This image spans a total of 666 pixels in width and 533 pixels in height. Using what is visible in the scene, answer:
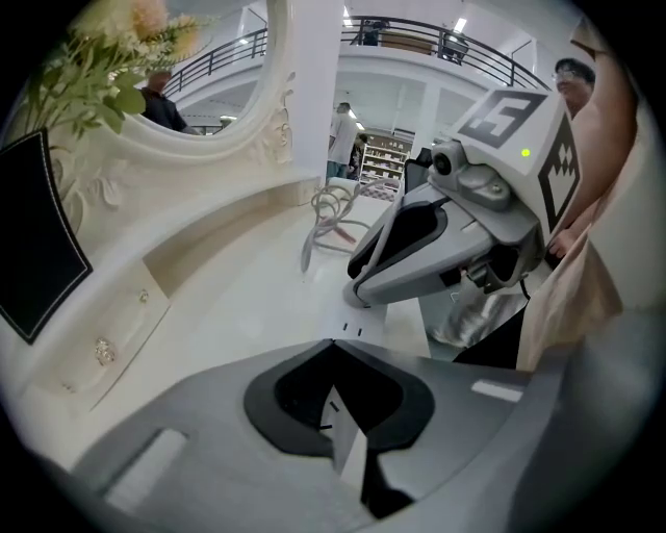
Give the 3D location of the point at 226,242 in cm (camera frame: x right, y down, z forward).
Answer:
(-20.4, -4.2, 26.1)

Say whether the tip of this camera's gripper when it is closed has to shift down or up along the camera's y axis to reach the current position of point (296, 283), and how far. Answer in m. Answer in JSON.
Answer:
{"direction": "up", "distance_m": 0.027}

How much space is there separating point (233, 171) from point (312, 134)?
22.95 inches

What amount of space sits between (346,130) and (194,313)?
281.7 cm

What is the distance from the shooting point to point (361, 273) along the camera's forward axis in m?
0.127

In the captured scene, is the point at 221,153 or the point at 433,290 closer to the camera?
the point at 433,290

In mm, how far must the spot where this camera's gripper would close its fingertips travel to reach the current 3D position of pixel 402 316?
111

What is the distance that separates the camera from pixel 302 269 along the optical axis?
9.06 inches

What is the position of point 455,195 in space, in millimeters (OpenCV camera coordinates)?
(93, -53, 98)

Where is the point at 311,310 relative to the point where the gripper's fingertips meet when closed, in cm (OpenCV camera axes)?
(-3.4, 0.0, 6.5)

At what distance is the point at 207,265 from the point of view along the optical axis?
0.205 meters

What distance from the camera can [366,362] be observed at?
69 millimetres

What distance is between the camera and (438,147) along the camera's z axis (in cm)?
8.9

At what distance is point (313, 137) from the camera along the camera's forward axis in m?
0.669

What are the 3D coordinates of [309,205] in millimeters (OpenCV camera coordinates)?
(-75, -179, 457)

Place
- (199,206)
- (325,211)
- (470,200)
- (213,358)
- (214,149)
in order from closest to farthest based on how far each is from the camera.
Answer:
(470,200)
(213,358)
(199,206)
(214,149)
(325,211)

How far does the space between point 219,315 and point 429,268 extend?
0.206 m

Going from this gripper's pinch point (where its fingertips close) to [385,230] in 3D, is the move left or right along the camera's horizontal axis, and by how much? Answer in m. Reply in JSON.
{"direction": "right", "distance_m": 0.037}

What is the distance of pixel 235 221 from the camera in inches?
12.99

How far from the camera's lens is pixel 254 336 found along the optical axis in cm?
13.9

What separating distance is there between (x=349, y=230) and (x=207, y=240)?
0.985 feet

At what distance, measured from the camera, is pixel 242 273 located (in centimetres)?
20.7

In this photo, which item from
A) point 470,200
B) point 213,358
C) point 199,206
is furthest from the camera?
point 199,206

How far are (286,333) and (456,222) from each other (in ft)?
0.577

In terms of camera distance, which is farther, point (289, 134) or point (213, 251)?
point (289, 134)

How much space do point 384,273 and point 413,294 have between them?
0.089 ft

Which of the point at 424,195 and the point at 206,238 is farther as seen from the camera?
the point at 206,238
